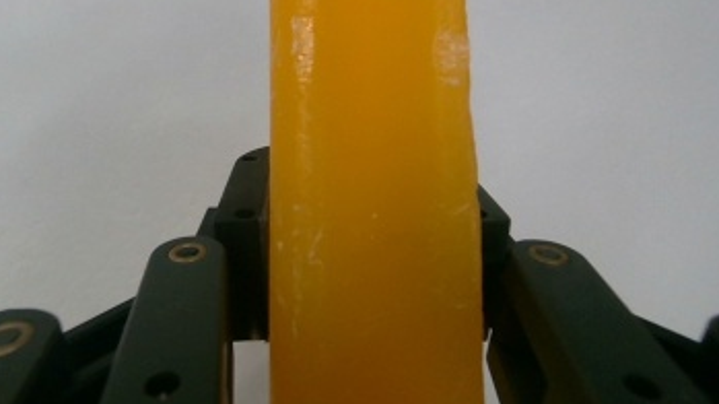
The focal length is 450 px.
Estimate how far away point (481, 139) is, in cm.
18.6
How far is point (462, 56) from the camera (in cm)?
7.7
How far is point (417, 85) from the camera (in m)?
0.076
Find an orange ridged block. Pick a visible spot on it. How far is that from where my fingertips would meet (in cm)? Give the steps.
Where the fingertips would meet: at (333, 176), depth ≈ 10.8 cm
Orange ridged block: at (378, 295), depth ≈ 7.1 cm
Ahead = object depth − fingertip depth = 7.1 − 10.8 = -3.7 cm
Right of the fingertips ≈ 0.6 cm
Down from the fingertips ≈ 2.0 cm
Total distance = √(ahead² + right² + down²) = √((-3.7)² + 0.6² + 2.0²) = 4.2 cm
